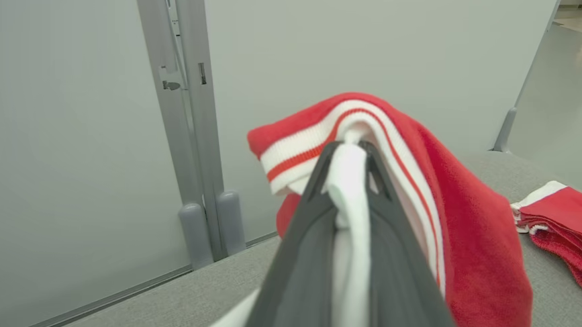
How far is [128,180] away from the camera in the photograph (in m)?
0.561

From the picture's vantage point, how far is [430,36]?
0.666 meters

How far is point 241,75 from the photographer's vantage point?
21.22 inches

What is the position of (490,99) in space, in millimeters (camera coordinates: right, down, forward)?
(606, -194, 905)

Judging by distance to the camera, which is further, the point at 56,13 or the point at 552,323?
the point at 56,13

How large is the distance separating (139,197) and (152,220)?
0.191 ft

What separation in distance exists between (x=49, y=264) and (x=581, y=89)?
2.570m

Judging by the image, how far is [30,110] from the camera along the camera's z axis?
1.465 ft

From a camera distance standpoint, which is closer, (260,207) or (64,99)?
(64,99)

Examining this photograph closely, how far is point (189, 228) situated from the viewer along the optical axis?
2.162 ft

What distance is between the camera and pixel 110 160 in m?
0.529

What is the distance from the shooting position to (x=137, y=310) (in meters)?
0.354

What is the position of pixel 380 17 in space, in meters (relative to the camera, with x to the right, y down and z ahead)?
(0.171, -0.280, 0.586)

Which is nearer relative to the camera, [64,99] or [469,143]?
[64,99]

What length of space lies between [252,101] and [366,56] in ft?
0.803

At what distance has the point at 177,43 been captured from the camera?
47.5 cm

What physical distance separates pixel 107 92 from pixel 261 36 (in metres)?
0.231
